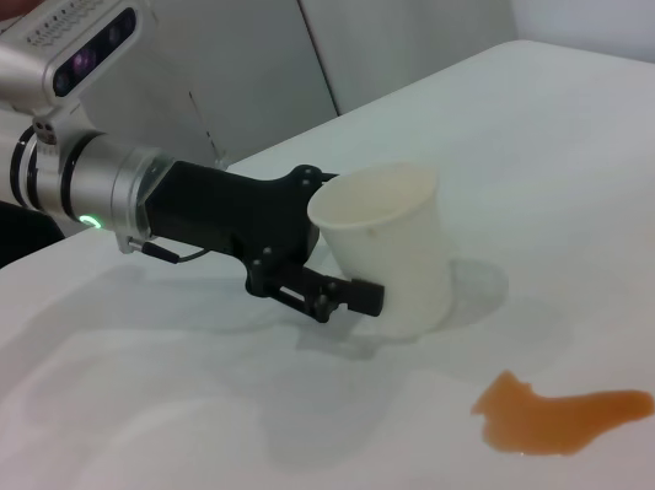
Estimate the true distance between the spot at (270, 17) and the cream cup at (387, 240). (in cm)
176.2
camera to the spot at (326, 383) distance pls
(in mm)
402
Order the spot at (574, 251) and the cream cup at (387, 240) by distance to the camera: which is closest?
cream cup at (387, 240)
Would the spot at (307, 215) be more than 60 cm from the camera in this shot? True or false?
False
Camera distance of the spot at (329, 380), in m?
0.404
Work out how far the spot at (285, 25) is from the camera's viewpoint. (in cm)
203.3
